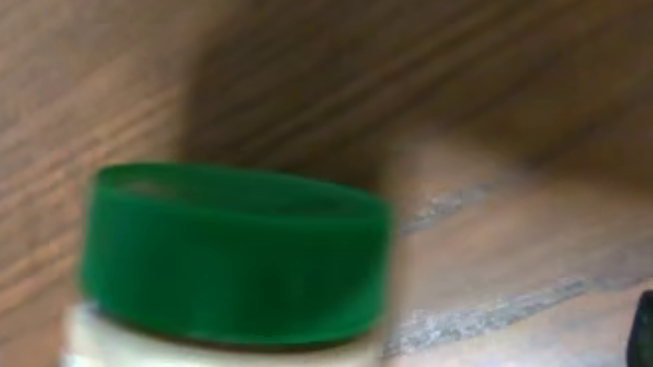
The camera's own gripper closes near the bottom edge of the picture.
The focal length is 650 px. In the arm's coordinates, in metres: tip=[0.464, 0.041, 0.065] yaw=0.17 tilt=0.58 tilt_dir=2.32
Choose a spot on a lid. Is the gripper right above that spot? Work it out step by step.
Lid: pixel (235, 254)
Going straight down, the gripper lands at: (341, 321)
Offset right in the picture ≈ -0.016 m
Offset up in the picture ≈ 0.013 m
Picture right, in the arm's axes = (cos(yaw), sin(yaw)) = (cos(0.17), sin(0.17)) = (0.986, 0.169)
Picture up, in the arm's axes = (-sin(yaw), cos(yaw)) = (-0.169, 0.986)
Move = offset right × picture right + offset up × picture up = -0.016 × (0.986, 0.169) + 0.013 × (-0.169, 0.986) = (-0.018, 0.010) m
New position = tip + move = (0.464, 0.041) + (-0.018, 0.010) = (0.446, 0.051) m
Length of the move = √((-0.018)² + 0.010²) = 0.021 m
Lined up (within 0.02 m)? 0.021 ≥ 0.02, so no
